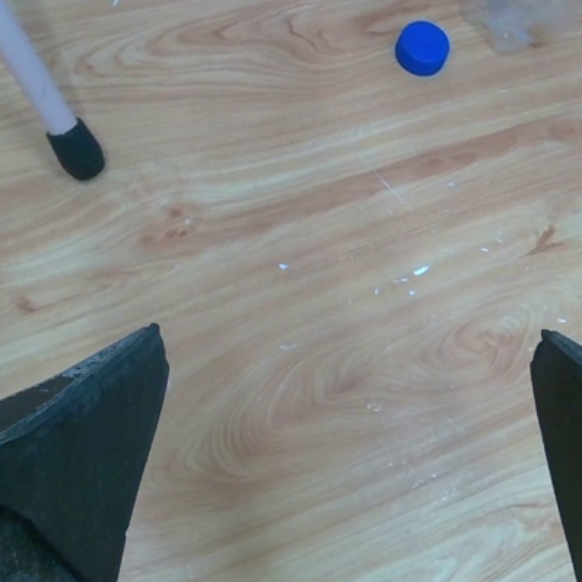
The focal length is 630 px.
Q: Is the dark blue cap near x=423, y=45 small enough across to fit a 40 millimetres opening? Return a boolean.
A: true
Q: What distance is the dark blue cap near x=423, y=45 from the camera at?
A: 355 millimetres
